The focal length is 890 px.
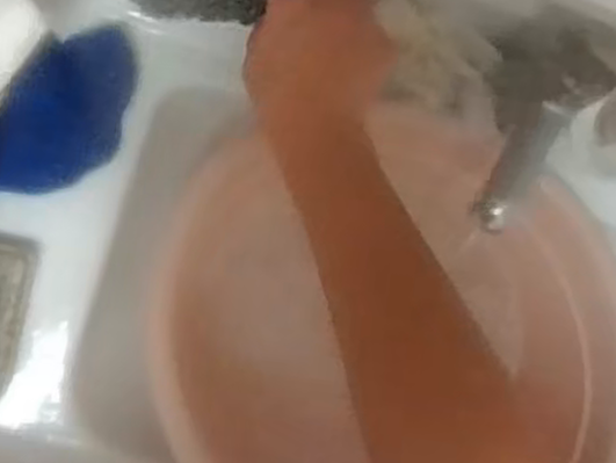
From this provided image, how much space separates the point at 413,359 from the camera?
1.488ft

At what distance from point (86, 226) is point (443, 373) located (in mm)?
312

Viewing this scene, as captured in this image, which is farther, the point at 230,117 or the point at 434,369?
the point at 230,117

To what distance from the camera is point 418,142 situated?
2.295 feet

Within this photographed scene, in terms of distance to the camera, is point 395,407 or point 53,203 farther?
point 53,203

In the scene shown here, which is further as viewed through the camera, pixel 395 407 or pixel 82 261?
pixel 82 261

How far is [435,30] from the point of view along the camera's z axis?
0.65 meters

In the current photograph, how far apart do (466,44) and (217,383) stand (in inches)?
11.78

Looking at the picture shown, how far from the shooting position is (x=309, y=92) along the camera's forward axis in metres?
0.52

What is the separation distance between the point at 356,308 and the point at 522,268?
26.7cm

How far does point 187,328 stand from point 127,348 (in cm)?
4.6

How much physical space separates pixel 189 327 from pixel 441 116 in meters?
0.24

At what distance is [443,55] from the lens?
65.6cm

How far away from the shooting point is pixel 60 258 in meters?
0.64

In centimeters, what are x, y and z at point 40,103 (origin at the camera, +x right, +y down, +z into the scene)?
(-19.2, -9.1, 62.5)

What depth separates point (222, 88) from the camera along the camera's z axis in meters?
0.63

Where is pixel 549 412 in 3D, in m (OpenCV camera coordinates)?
(0.182, 0.138, 0.692)

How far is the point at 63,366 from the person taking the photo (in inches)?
25.02

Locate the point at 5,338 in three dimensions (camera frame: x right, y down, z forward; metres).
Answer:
(-0.206, 0.073, 0.589)

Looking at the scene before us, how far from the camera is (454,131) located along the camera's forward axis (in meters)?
0.68

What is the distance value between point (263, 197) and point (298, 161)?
0.13m
